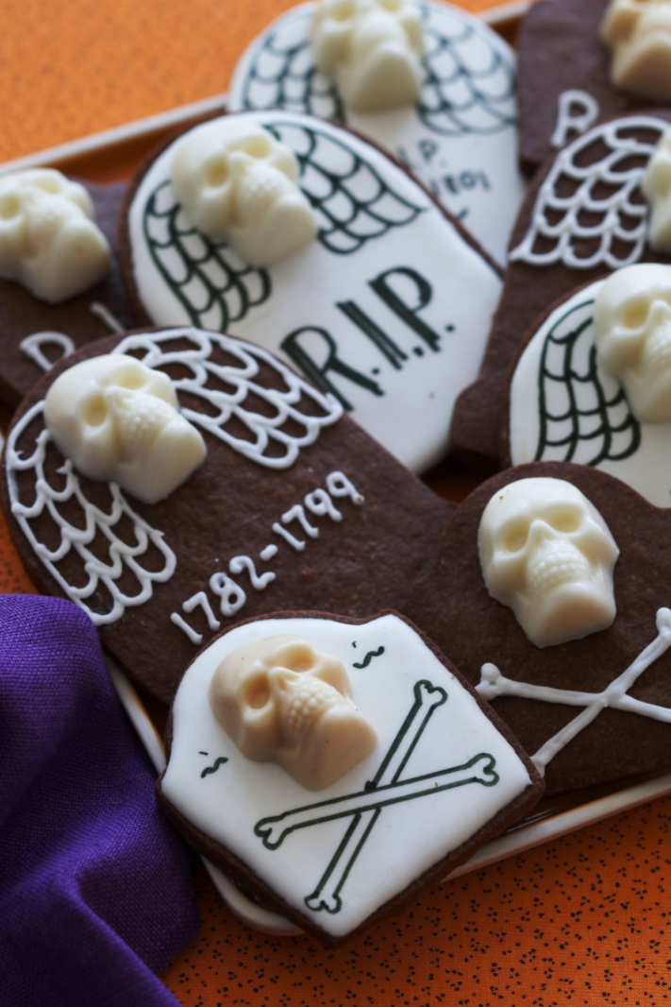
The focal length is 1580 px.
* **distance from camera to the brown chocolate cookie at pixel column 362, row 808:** 27.7 centimeters
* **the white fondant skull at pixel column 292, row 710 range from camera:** 27.1 centimeters
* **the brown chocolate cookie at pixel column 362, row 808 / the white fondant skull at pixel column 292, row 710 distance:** 2.3 centimeters
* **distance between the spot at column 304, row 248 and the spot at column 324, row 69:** 5.5 centimeters
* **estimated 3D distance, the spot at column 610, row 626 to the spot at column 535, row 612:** 1.5 centimeters
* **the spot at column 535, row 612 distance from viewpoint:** 28.9 centimeters
